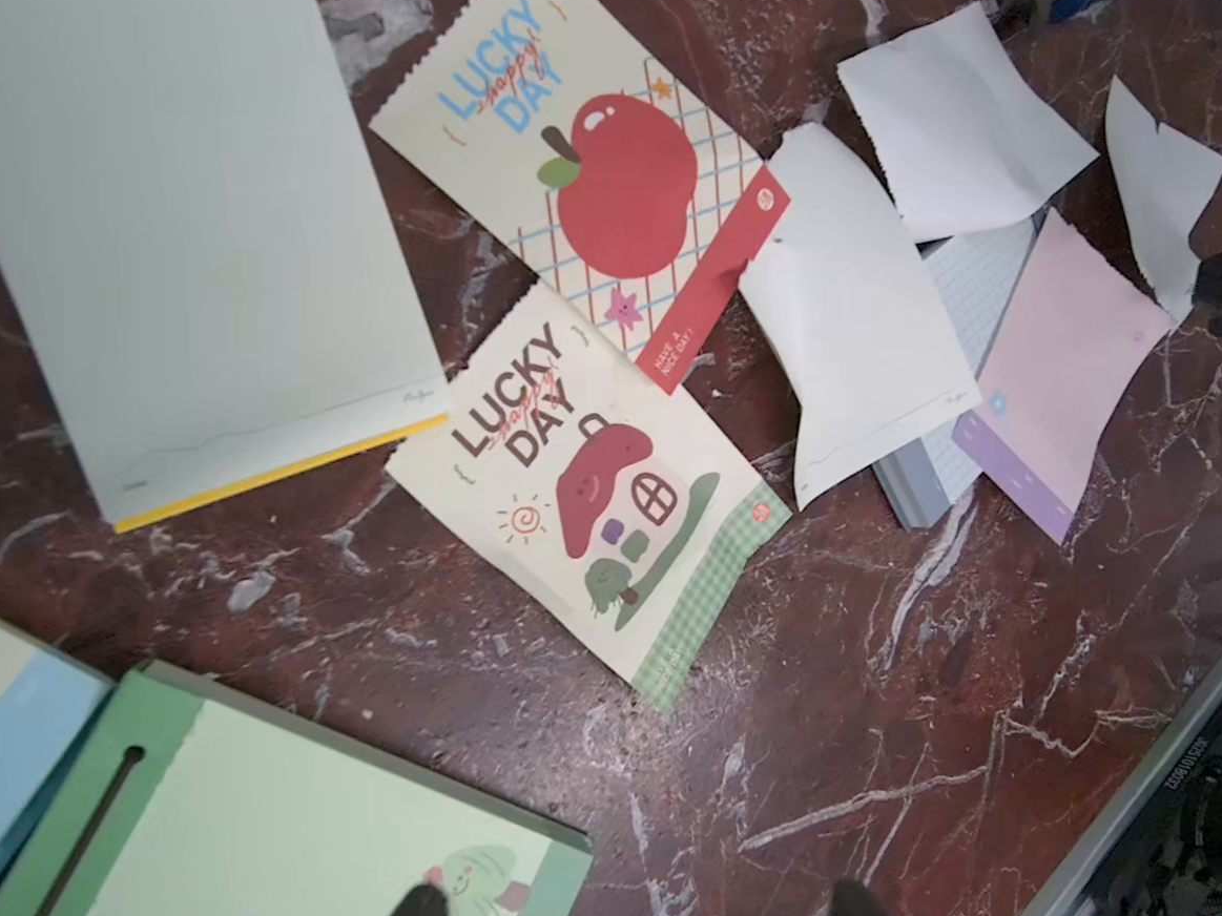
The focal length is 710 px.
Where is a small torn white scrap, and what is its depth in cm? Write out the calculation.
Pixel: (975, 148)
Opposite edges: (928, 26), (1015, 222)
Size in pixels = √((1015 - 928)² + (222 - 26)²) = 214 px
True size ≈ 9.3 cm
Depth = focal length × true size / size in pixels = 710 × 9.3 / 214 = 30.9 cm
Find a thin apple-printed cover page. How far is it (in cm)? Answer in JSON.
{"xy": [555, 130], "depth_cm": 23.3}
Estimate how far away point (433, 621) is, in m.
0.22
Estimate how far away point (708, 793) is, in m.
0.27
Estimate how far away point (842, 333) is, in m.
0.28
